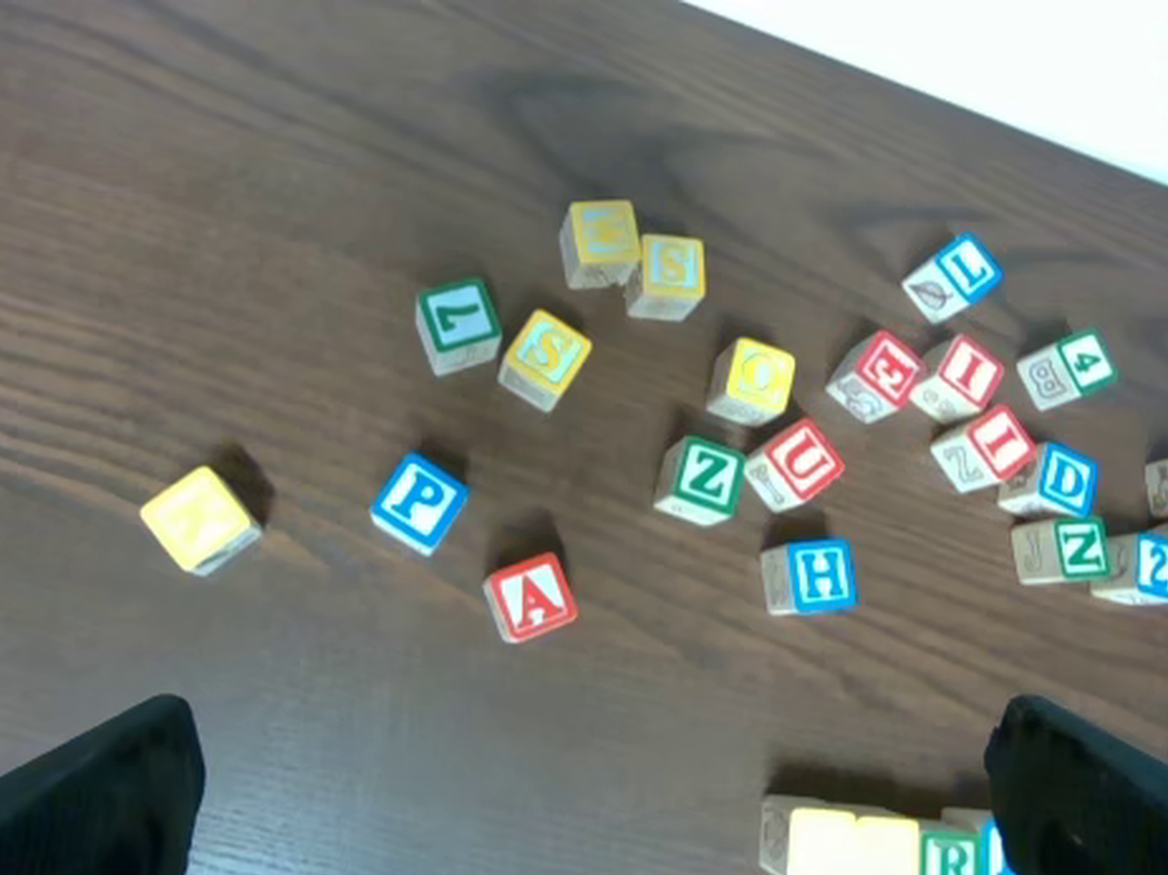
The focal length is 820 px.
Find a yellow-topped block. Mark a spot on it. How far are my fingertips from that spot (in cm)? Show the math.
Where the fingertips would meet: pixel (579, 745), depth: about 9.5 cm
Yellow-topped block: pixel (205, 528), depth: about 31.6 cm
Forward = object depth - fingertip depth = 31.6 - 9.5 = 22.1 cm
Right of the fingertips: about -14.7 cm
Down from the fingertips: about -0.5 cm
Distance = sqrt(forward^2 + right^2 + down^2) = sqrt(22.1^2 + (-14.7)^2 + (-0.5)^2) = 26.5 cm
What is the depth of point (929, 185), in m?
0.465
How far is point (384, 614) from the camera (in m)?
0.352
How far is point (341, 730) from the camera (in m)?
0.339
